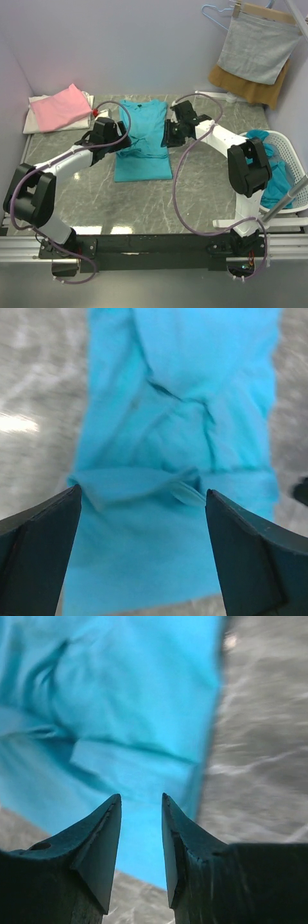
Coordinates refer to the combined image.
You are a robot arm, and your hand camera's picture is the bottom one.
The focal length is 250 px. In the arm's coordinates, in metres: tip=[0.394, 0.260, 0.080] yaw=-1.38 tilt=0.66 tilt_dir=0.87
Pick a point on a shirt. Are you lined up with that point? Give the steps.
Shirt: pixel (112, 699)
Going straight down, the gripper lands at: (172, 771)
Offset right in the image ≈ -0.055 m
Offset up in the image ≈ 0.049 m
Image right, in the arm's axes = (cos(yaw), sin(yaw)) = (cos(-1.38), sin(-1.38)) = (0.190, -0.982)
Image up, in the arm's axes = (-sin(yaw), cos(yaw)) = (0.982, 0.190)
Move = offset right * image right + offset up * image up = -0.055 * (0.190, -0.982) + 0.049 * (0.982, 0.190) = (0.038, 0.063) m
Target = tip + move = (0.394, 0.260) + (0.038, 0.063) = (0.432, 0.323) m
Length of the move = sqrt(0.038^2 + 0.063^2) = 0.074 m
Lined up (within 0.02 m)? 0.074 >= 0.02, so no
